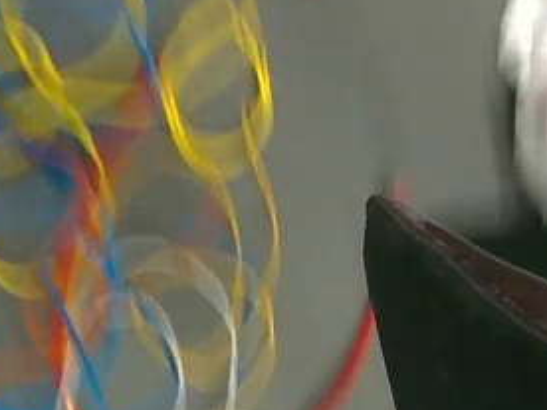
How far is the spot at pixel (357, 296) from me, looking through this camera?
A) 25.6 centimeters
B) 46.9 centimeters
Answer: B)
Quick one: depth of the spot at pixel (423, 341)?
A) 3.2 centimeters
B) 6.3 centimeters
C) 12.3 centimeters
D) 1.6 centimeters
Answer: C)
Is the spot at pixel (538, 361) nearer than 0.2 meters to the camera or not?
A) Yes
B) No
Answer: A)
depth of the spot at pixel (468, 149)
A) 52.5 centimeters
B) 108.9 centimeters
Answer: A)
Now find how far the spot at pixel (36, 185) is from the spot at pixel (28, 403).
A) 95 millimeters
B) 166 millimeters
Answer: A)
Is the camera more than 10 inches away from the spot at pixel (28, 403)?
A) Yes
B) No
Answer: A)
